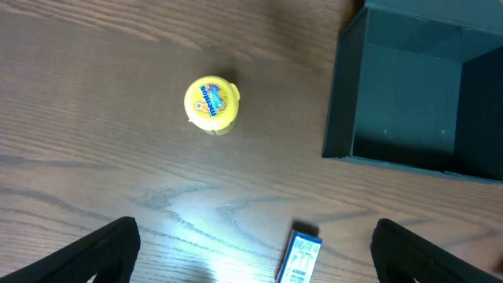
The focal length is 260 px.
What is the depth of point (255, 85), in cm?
35.9
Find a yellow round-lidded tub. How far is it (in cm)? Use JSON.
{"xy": [212, 94], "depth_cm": 26.0}
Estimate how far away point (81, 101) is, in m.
0.340
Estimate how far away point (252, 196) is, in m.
0.348
